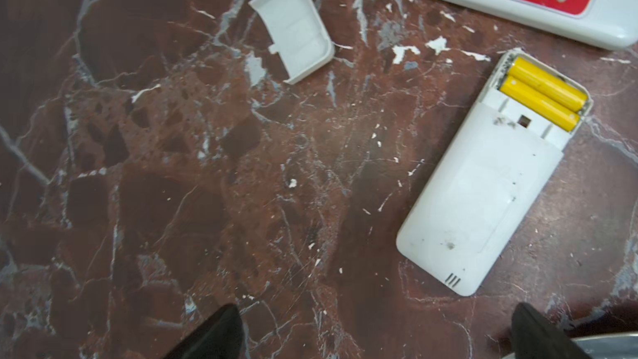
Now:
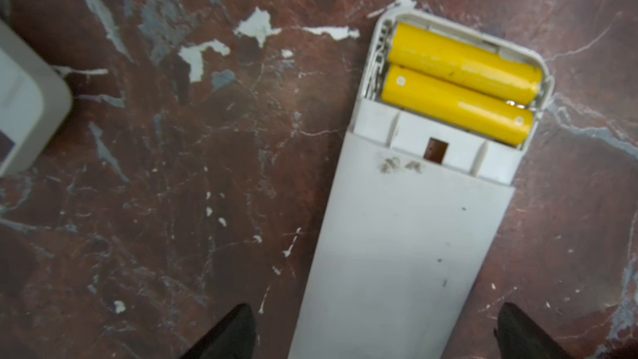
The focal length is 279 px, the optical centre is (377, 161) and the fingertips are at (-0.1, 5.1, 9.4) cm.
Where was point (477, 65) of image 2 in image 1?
[554, 85]
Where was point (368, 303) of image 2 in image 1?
[465, 200]
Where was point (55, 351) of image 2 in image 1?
[238, 204]
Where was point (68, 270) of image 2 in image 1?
[275, 151]
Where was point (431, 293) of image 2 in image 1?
[504, 204]
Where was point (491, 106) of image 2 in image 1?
[558, 106]
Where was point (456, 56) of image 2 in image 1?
[544, 78]
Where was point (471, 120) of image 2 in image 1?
[546, 111]
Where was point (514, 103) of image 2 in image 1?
[570, 109]
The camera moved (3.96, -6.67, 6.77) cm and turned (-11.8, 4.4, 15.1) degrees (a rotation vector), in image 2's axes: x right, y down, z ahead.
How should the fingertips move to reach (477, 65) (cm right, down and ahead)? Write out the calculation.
Match in image 1: (554, 85)
Lens distortion: small
Corrected for the turn = (554, 85) rotated by (11.8, -4.4, -15.1) degrees = (506, -21)
Disparity in y = -21 − 65 = -86 px
Pixels from centre = -21 − 161 = -182 px
Depth = (focal length × move down − pixels from centre × move ahead) ÷ disparity = (279 × (-6.67) − (-182) × 6.77) ÷ (-86) = (-1860.93 − (-1232.14)) ÷ (-86) = -628.79 ÷ (-86) = 7.3 cm
Right of the camera ≈ 2.6 cm
Down from the camera ≈ -2.3 cm
Offset = (right, down, depth) − fingertips = (2.6, -2.3, 7.3) − (-0.1, 5.1, 9.4) = (2.7, -7.4, -2.1) cm
If I closed now, would that point be between the fingertips? no
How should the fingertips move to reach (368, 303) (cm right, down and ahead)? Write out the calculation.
Match in image 1: (465, 200)
Lens distortion: small
Corrected for the turn = (465, 200) rotated by (11.8, -4.4, -15.1) degrees = (442, 122)
Disparity in y = 122 − 303 = -181 px
Pixels from centre = 122 − 161 = -39 px
Depth = (focal length × move down − pixels from centre × move ahead) ÷ disparity = (279 × (-6.67) − (-39) × 6.77) ÷ (-181) = (-1860.93 − (-264.03)) ÷ (-181) = -1596.9 ÷ (-181) = 8.8 cm
Right of the camera ≈ -0.3 cm
Down from the camera ≈ 4.2 cm
Offset = (right, down, depth) − fingertips = (-0.3, 4.2, 8.8) − (-0.1, 5.1, 9.4) = (-0.2, -0.9, -0.6) cm
If I closed now, would that point be between the fingertips? maybe
